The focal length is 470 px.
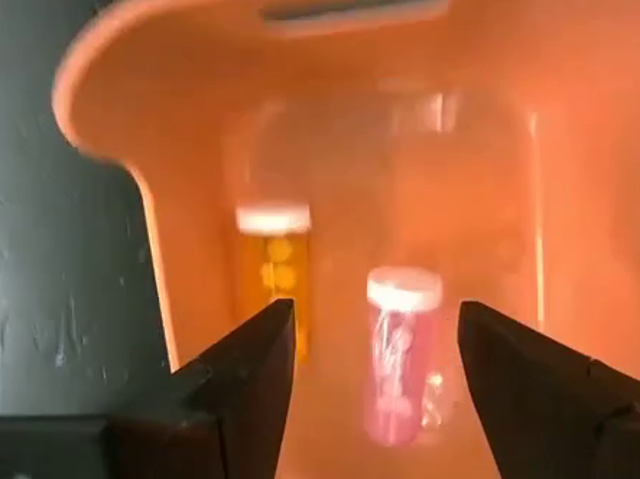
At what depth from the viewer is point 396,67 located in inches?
6.18

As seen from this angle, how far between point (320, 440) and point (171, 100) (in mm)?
145

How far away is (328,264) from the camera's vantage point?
0.610 ft

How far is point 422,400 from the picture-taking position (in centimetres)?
18.7

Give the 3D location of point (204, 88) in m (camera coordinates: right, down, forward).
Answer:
(-0.036, -0.048, 0.149)

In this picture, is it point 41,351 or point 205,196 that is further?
point 41,351

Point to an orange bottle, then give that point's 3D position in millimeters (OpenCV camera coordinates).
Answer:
[272,269], at (-18, 11, 181)

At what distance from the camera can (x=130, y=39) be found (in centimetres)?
11.2

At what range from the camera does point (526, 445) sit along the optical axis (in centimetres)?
7.5

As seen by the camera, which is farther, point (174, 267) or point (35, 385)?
point (35, 385)

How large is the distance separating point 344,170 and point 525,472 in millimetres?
123

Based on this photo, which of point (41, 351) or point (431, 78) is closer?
point (431, 78)

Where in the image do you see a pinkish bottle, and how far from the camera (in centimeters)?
(400, 352), 17.6 centimeters

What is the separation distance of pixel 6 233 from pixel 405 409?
0.19 meters

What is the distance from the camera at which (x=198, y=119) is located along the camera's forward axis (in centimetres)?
16.0

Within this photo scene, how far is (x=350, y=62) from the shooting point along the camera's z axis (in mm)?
155

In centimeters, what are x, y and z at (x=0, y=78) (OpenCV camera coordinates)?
(-13.5, -6.8, 20.1)

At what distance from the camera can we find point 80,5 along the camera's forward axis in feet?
0.63

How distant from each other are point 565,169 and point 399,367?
9.4cm
